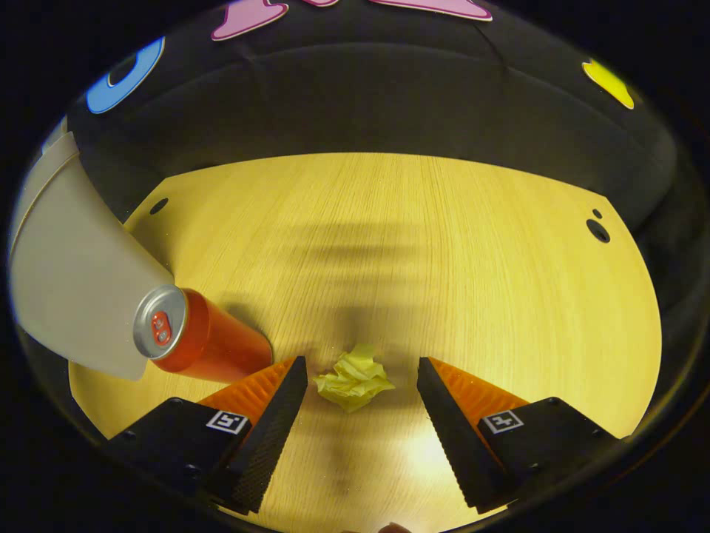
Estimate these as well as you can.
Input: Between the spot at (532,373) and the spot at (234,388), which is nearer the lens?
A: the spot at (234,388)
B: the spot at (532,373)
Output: A
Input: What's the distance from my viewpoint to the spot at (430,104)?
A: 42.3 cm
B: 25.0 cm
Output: B
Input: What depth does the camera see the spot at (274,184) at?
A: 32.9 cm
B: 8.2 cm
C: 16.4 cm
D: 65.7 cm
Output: A
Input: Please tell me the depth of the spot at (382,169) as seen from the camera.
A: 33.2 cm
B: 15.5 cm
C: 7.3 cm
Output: A
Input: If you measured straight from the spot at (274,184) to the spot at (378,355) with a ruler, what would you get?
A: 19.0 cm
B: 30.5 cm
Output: B
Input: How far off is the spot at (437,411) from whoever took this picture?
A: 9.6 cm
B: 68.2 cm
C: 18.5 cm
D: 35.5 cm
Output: A
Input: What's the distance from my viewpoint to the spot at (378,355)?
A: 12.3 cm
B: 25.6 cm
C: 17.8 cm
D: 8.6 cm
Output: C
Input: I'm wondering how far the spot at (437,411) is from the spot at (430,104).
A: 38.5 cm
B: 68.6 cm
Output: A
